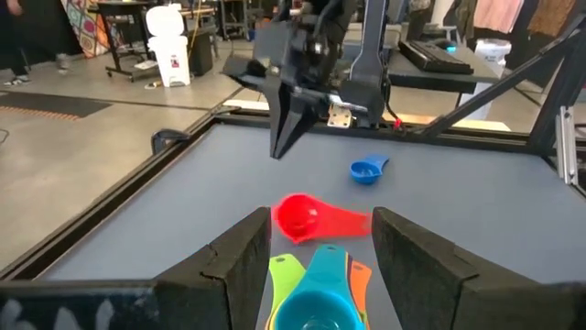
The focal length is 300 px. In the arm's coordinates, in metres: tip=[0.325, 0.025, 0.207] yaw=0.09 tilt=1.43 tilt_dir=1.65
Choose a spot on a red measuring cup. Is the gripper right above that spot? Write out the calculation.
Red measuring cup: pixel (309, 219)
Spot straight below the gripper: below the picture
Offset right in the picture: about 0.013 m
Offset up in the picture: about 0.223 m
Picture right, in the arm's axes = (cos(yaw), sin(yaw)) = (cos(0.09), sin(0.09)) = (0.996, 0.090)
Picture up, in the arm's axes = (-sin(yaw), cos(yaw)) = (-0.090, 0.996)
Move = offset right * picture right + offset up * picture up = 0.013 * (0.996, 0.090) + 0.223 * (-0.090, 0.996) = (-0.007, 0.223) m
New position = tip + move = (0.325, 0.025) + (-0.007, 0.223) = (0.318, 0.248) m
Length of the move = sqrt((-0.007)^2 + 0.223^2) = 0.223 m
Lined up (within 0.02 m)? 0.223 >= 0.02, so no
